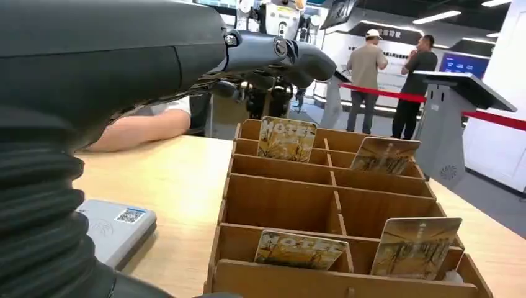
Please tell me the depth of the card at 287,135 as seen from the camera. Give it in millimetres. 215 millimetres.
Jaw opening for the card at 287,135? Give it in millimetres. 45 millimetres.
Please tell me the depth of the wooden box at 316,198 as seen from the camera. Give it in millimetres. 203 millimetres.
